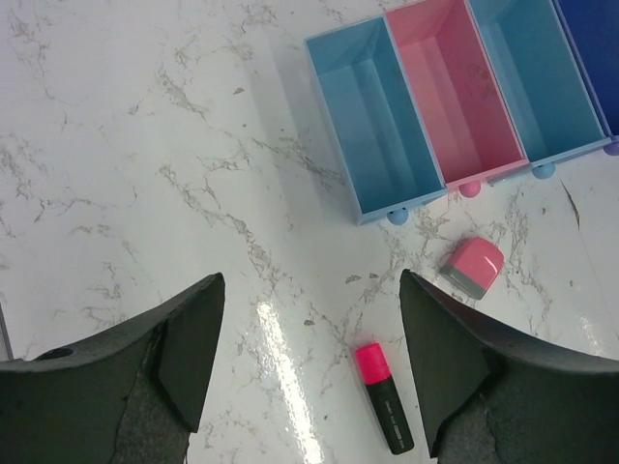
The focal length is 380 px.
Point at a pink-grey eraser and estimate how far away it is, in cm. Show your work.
Location: (474, 268)
Opposite edges: (459, 287), (491, 243)
Span in the image = sqrt((491 - 459)^2 + (287 - 243)^2) = 54 px
Actual span: about 5.3 cm
Depth = focal length * actual span / span in the image = 380 * 5.3 / 54 = 37.3 cm
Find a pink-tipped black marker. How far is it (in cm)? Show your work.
Location: (379, 382)
Opposite edges: (372, 403), (398, 394)
Span in the image = sqrt((398 - 372)^2 + (403 - 394)^2) = 28 px
Actual span: about 2.6 cm
Depth = focal length * actual span / span in the image = 380 * 2.6 / 28 = 35.3 cm
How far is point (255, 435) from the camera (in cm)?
36.9
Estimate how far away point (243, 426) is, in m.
0.370
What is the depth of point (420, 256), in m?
0.386
